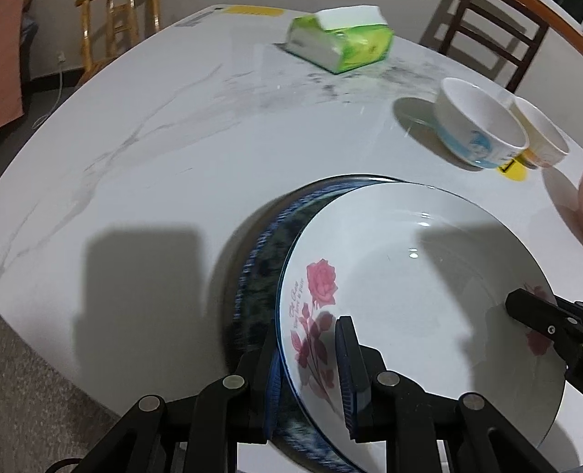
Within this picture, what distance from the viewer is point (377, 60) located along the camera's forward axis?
35.2 centimetres

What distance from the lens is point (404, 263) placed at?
15.2cm

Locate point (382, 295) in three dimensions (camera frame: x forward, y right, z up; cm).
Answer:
(14.1, 4.7, -3.1)

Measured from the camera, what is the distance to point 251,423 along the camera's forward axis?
64mm

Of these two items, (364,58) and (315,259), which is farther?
(364,58)

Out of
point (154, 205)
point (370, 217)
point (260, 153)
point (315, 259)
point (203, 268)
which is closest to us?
point (315, 259)

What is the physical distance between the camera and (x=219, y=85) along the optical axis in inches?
11.24

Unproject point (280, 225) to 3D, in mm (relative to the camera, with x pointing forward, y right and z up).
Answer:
(162, -6, 6)

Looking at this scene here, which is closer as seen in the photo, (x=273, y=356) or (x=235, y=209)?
(x=273, y=356)

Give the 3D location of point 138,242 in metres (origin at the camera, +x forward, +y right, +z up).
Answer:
(0.182, -0.110, -0.002)

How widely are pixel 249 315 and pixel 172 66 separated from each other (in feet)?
1.17

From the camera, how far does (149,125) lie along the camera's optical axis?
0.24m

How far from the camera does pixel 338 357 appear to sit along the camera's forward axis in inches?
3.83

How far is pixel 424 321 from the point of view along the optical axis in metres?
0.14

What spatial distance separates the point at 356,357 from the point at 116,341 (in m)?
0.15

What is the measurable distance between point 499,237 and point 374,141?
6.00 inches

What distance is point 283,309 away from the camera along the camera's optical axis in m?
0.11

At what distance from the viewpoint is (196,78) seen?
29.4cm

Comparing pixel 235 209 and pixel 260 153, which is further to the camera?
pixel 260 153

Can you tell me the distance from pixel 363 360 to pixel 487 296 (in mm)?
114

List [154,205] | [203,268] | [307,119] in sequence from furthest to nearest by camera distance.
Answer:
[307,119], [154,205], [203,268]

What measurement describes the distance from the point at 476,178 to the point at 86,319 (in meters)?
0.37

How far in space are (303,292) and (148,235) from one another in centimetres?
12.9
